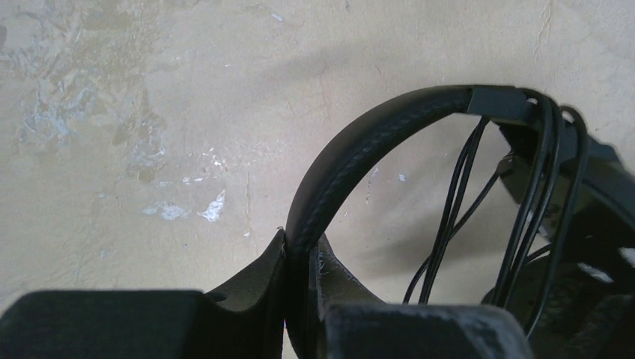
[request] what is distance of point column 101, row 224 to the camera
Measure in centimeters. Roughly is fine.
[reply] 27
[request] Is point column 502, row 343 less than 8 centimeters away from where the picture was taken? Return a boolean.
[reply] true
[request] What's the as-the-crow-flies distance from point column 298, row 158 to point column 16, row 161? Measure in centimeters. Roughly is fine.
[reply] 24
